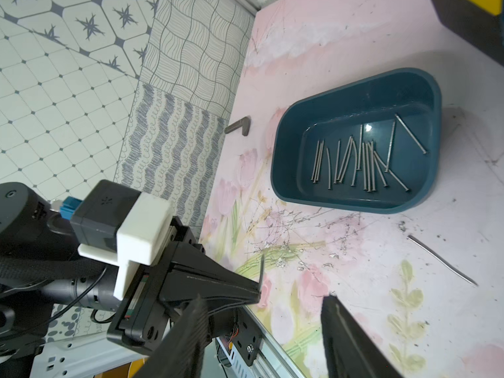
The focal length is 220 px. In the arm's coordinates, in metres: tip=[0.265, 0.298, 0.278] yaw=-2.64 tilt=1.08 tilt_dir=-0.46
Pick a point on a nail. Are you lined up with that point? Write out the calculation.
Nail: at (395, 114)
Where the gripper would land, going straight down: (426, 284)
Gap right in the picture ≈ 0.010 m (measured parallel to the ground, though from here the point appears left of the landing spot)
Gap up in the picture ≈ 0.211 m
Picture right, in the arm's axes = (cos(yaw), sin(yaw)) = (cos(-2.64), sin(-2.64)) = (-0.877, -0.481)
Picture up, in the arm's axes = (-sin(yaw), cos(yaw)) = (0.481, -0.877)
Move = gap right × picture right + gap up × picture up = 0.010 × (-0.877, -0.481) + 0.211 × (0.481, -0.877) = (0.093, -0.190) m
Target = tip + move = (0.265, 0.298) + (0.093, -0.190) = (0.358, 0.108) m
Distance to move = √(0.093² + (-0.190)²) = 0.212 m
Lined up (within 0.02 m)? 0.212 ≥ 0.02, so no
